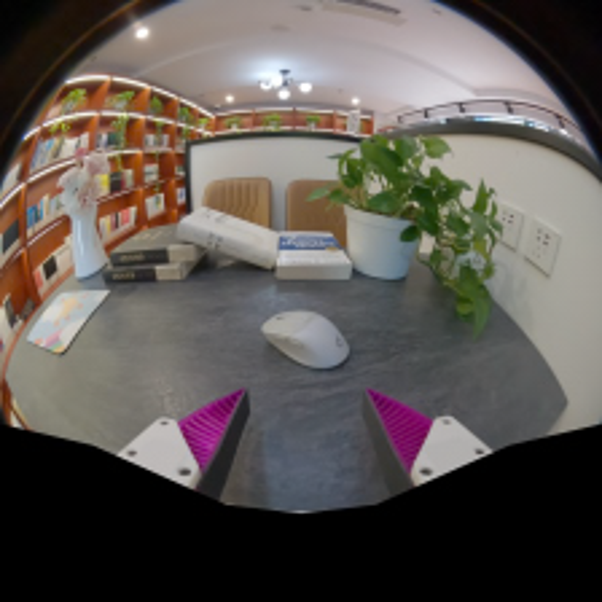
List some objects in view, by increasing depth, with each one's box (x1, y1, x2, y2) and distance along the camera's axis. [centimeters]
1. white computer mouse: [261, 312, 349, 368]; 24.9 cm
2. potted green plant: [309, 134, 503, 336]; 30.9 cm
3. book: [102, 258, 199, 282]; 40.9 cm
4. book: [110, 223, 204, 266]; 41.1 cm
5. white vase: [344, 207, 419, 280]; 41.6 cm
6. book: [177, 207, 280, 269]; 43.4 cm
7. book: [274, 231, 352, 280]; 46.2 cm
8. brown chair: [285, 180, 347, 247]; 101.4 cm
9. brown chair: [202, 177, 271, 228]; 120.9 cm
10. potted green plant: [223, 116, 242, 132]; 343.0 cm
11. potted green plant: [263, 113, 282, 132]; 350.3 cm

